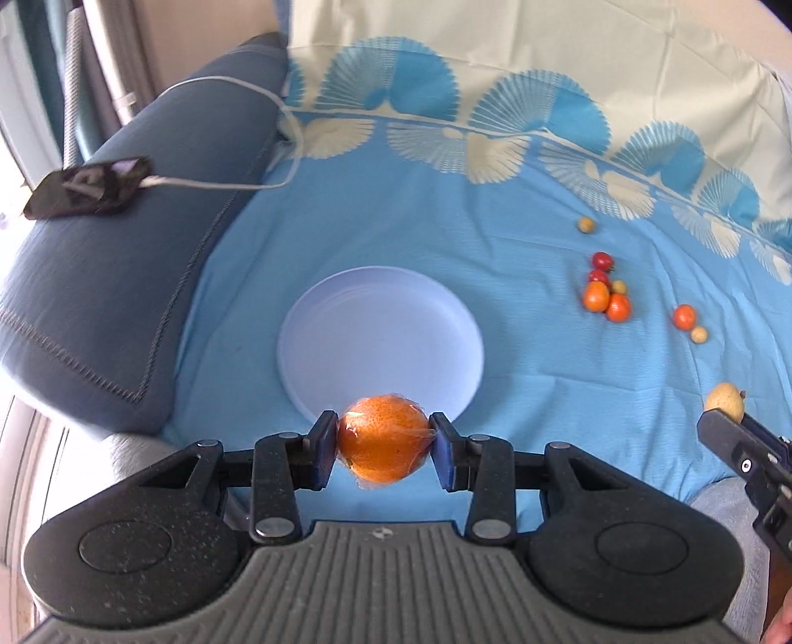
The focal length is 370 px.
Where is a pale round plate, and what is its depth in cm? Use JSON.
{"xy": [372, 329], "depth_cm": 38.2}
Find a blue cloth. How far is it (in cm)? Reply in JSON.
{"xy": [619, 392], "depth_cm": 35.9}
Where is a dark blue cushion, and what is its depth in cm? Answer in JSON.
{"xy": [97, 294], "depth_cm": 24.4}
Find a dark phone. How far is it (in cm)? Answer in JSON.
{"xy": [100, 188], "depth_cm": 25.8}
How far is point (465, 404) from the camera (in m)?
0.325
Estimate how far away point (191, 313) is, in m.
0.377
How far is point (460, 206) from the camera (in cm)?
50.0
